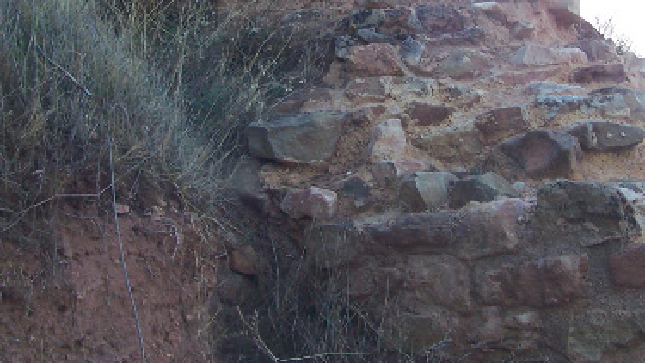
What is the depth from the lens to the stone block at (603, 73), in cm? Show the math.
Edges: (572, 73), (626, 72)
Actual size parallel to the image plane ~ 20.4 cm
Size in the image = sqrt((626 - 572)**2 + (73 - 72)**2) = 54 px
Focal length ~ 890 px
Distance = focal length * actual size / size in the image = 890 * 20.4 / 54 = 336.2 cm
